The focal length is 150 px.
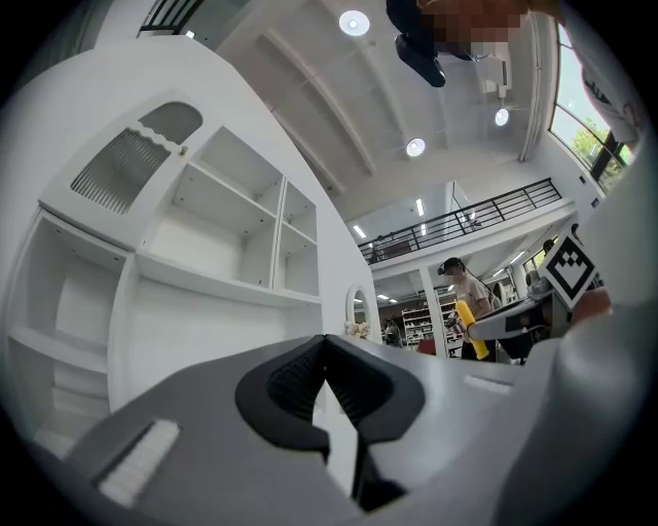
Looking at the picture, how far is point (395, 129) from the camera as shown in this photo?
3.951 m

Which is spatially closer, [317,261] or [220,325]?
[220,325]

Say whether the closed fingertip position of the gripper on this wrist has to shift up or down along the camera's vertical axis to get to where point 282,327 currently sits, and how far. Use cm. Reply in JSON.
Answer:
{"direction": "down", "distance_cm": 30.4}

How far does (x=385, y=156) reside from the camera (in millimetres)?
4893

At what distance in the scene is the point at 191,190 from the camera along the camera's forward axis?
0.427 meters

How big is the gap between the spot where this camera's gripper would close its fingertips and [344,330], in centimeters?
137.1

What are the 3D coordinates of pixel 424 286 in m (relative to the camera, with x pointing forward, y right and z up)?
(3.643, 2.593, -0.649)

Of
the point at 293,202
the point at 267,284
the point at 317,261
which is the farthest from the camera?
the point at 293,202

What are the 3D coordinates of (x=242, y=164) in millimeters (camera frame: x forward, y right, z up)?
(664, -424, 495)

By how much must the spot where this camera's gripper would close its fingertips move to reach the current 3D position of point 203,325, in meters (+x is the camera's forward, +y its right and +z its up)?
(0.364, -0.469, -0.188)

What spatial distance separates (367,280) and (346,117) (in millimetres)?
4912

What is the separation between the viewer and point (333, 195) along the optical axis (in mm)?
6085

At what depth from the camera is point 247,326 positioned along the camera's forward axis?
0.628m

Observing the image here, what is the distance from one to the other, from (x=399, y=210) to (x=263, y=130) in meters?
5.611

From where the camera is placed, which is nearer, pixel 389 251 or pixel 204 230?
pixel 204 230

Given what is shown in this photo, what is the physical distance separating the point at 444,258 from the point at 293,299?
4448 mm

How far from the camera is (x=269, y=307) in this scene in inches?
29.98

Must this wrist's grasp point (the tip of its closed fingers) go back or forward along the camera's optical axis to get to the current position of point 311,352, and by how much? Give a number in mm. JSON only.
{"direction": "back", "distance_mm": 19}

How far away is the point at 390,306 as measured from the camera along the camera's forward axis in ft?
23.000

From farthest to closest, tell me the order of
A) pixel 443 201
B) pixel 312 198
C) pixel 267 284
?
1. pixel 443 201
2. pixel 312 198
3. pixel 267 284

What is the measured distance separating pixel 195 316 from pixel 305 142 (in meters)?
5.661

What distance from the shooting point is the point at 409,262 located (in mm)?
4091

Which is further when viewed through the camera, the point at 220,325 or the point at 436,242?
the point at 436,242

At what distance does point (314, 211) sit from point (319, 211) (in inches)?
26.54

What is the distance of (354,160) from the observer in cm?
507.0

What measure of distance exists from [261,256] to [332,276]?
903 millimetres

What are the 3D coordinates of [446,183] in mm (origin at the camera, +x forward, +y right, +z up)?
(4338, 4313, 2779)
